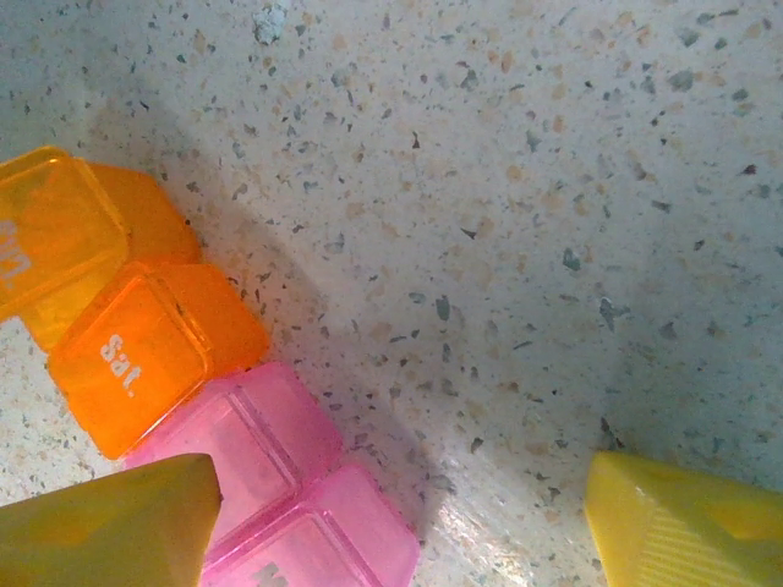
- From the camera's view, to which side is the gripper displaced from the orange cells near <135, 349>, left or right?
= right
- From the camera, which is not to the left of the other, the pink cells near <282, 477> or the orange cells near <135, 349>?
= the pink cells
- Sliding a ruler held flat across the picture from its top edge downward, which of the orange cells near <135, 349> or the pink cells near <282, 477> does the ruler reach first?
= the orange cells
